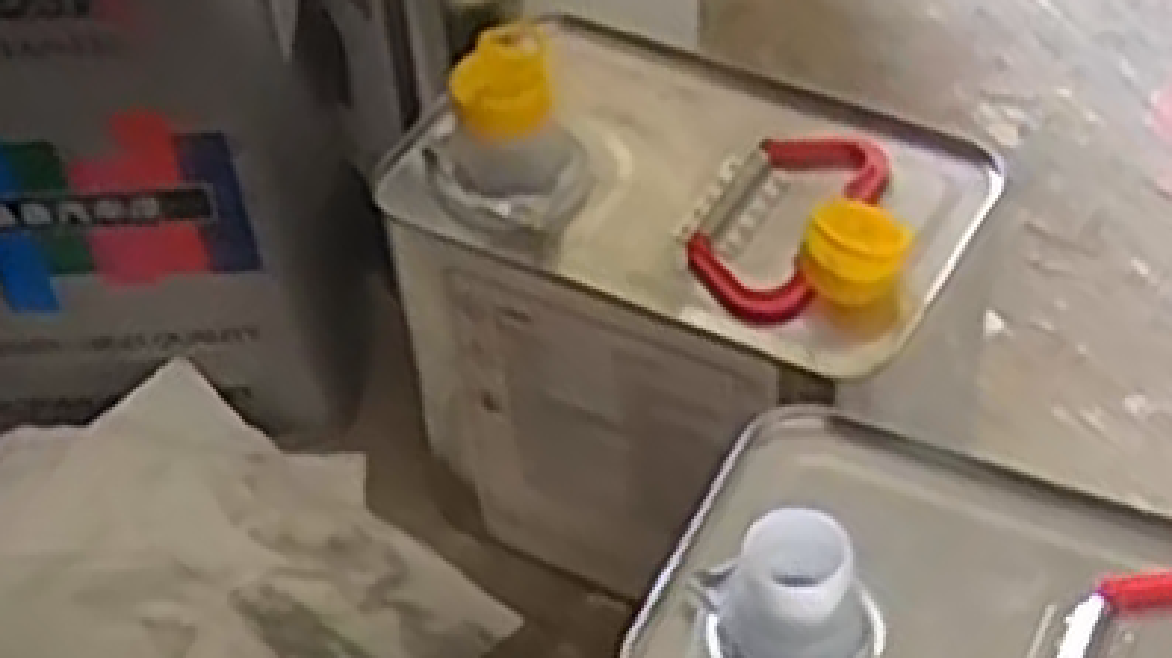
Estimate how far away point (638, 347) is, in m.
0.570
